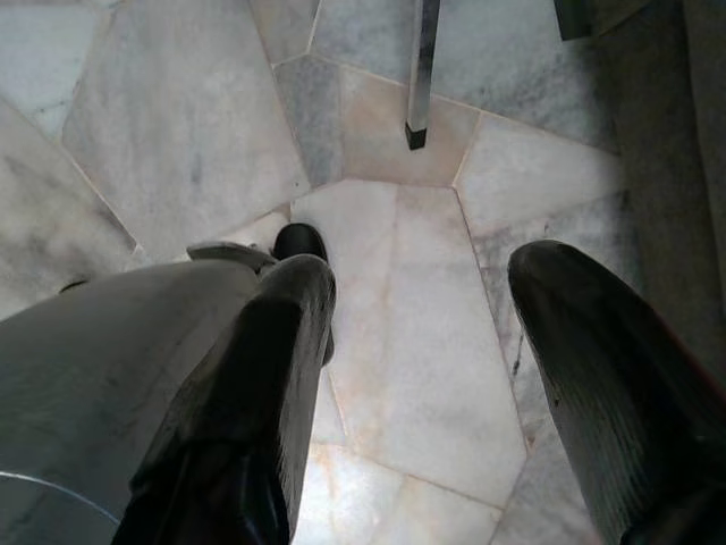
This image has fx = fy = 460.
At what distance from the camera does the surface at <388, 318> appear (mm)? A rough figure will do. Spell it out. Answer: Six hundred thirty-seven millimetres.
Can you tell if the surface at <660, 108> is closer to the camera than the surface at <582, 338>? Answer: No.
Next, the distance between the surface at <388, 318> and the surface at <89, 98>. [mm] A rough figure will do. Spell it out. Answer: Four hundred eighty millimetres.
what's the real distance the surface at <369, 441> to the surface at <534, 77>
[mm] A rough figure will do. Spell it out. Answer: Five hundred sixty millimetres.
